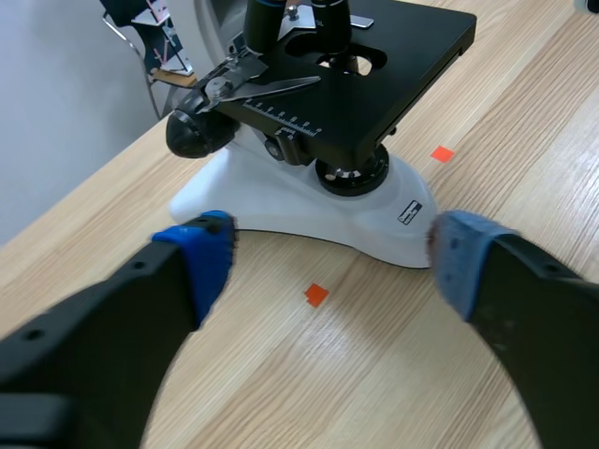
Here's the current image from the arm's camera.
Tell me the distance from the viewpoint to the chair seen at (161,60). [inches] The depth is 47.5 inches.
